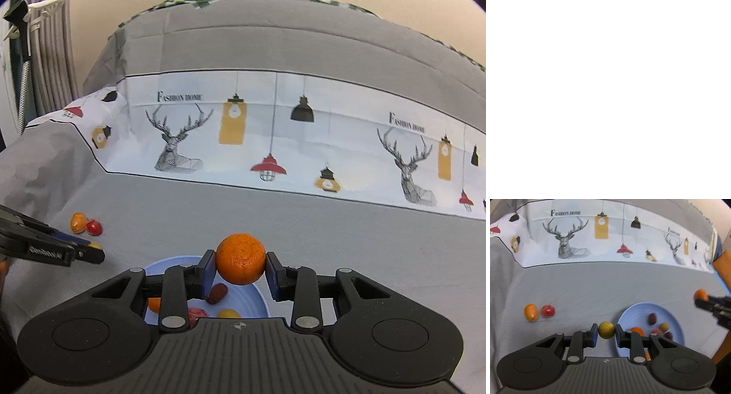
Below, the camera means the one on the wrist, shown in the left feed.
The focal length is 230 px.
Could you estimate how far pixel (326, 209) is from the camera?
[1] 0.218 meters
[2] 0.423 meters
[2] 0.423 meters
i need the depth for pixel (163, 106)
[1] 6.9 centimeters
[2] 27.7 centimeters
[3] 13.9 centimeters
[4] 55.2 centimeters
[4] 55.2 centimeters
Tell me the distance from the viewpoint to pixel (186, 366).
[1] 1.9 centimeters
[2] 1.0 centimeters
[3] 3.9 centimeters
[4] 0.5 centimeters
[3] 3.9 centimeters
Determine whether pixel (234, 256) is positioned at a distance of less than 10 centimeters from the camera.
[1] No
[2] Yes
[1] No
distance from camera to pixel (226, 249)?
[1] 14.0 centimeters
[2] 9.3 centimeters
[1] 14.0 centimeters
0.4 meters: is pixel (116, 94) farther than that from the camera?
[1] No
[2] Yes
[2] Yes
